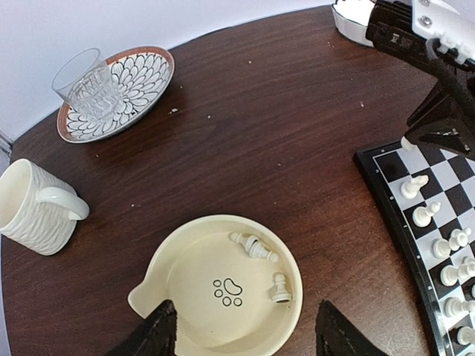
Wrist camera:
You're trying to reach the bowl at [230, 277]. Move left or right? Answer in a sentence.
Aligning the TCP with the bowl at [230, 277] requires a shift to the left.

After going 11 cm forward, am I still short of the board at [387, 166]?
yep

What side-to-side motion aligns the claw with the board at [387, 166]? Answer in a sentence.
The side-to-side move that centers the gripper on the board at [387, 166] is 14.5 cm to the right.

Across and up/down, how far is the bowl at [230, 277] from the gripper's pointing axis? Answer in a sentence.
The gripper should go 1.4 cm to the left and 7.3 cm down.

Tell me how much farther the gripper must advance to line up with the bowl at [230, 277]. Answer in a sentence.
The gripper's remaining advance to be level with the bowl at [230, 277] is 9.4 cm.

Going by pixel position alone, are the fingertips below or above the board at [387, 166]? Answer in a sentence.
In the frame, the fingertips are below the board at [387, 166].

